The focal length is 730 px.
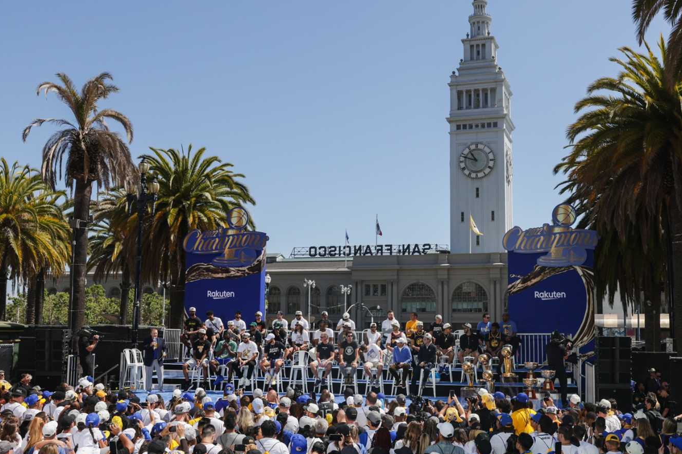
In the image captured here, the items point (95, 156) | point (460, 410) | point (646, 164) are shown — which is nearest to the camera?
point (460, 410)

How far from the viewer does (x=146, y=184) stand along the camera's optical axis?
84.8ft

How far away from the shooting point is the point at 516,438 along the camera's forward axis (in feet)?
31.0

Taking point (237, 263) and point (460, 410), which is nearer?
point (460, 410)

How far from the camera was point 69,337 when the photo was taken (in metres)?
23.7

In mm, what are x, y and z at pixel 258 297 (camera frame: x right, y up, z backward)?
(-3496, -3023, -31765)

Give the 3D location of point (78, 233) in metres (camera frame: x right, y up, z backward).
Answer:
(-8.93, -0.24, -26.08)

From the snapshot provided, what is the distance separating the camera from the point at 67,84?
90.9 ft

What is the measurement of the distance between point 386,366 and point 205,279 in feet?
39.3

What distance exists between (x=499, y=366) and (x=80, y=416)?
15.6 meters

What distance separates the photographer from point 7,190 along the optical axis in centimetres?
3905

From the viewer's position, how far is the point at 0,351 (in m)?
26.5

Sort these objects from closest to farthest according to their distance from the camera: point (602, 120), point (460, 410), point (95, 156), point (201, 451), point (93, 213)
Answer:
point (201, 451) → point (460, 410) → point (602, 120) → point (95, 156) → point (93, 213)

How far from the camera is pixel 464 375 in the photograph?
74.8 ft

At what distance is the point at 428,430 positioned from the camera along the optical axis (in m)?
9.70

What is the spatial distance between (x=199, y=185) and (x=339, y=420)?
83.5 ft

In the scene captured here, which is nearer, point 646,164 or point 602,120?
point 646,164

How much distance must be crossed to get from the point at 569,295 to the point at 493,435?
60.5 ft

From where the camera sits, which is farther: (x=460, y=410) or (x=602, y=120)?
(x=602, y=120)

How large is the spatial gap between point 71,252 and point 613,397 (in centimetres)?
3436

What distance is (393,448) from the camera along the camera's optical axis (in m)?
10.2

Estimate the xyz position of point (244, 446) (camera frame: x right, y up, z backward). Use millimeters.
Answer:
(-1192, -2742, -9299)

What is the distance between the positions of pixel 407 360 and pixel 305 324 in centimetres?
400
